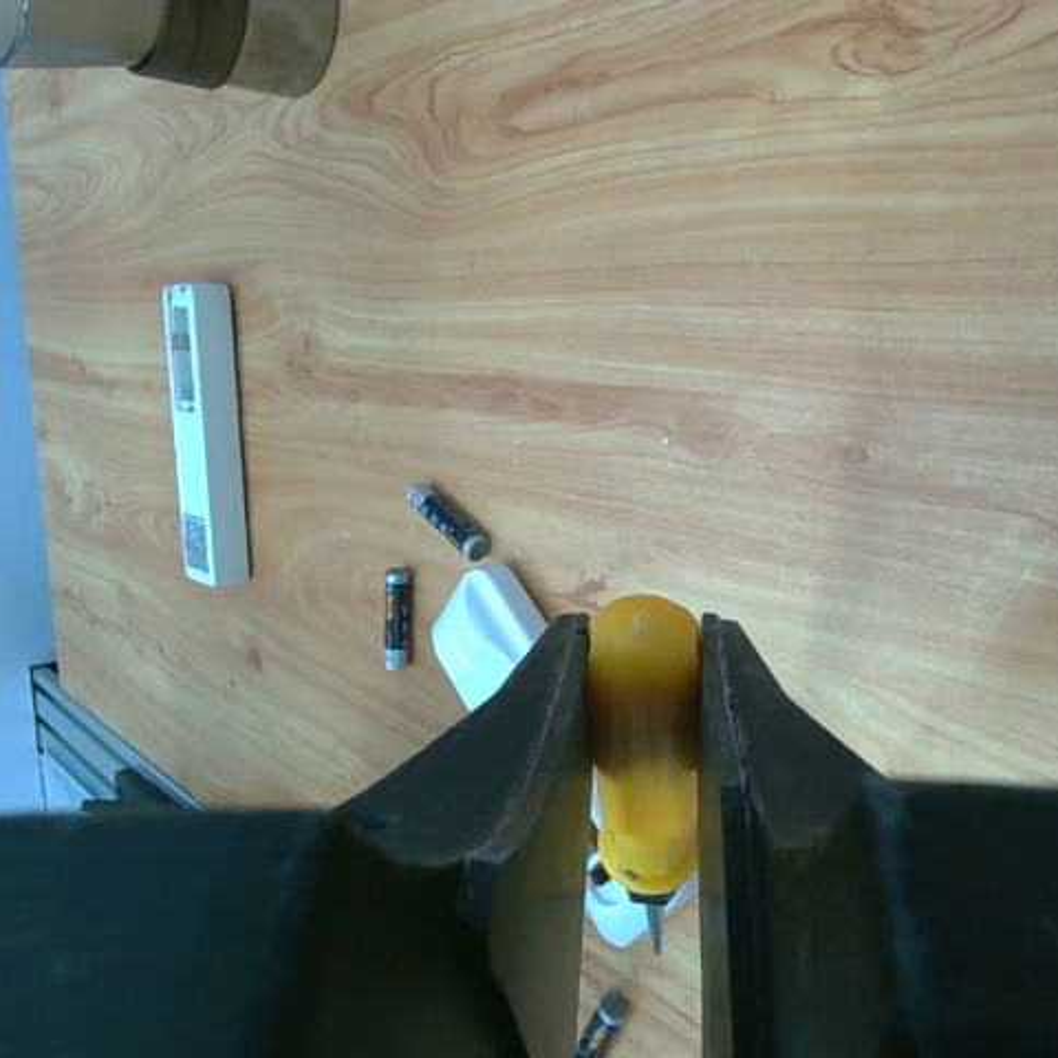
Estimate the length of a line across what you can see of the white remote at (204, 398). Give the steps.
True span ≈ 14.8 cm
Opposite edges: (196, 282), (218, 585)
Apparent span = √((218 - 196)² + (585 - 282)²) = 304 px
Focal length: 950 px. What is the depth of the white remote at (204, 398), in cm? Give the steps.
Depth = focal length × true span / apparent span = 950 × 14.8 / 304 = 46.2 cm
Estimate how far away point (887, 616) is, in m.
0.24
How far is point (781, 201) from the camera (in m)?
0.25
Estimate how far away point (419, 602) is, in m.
0.38
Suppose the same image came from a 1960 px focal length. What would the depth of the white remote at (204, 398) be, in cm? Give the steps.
Depth = focal length × true span / apparent span = 1960 × 14.8 / 304 = 95.4 cm
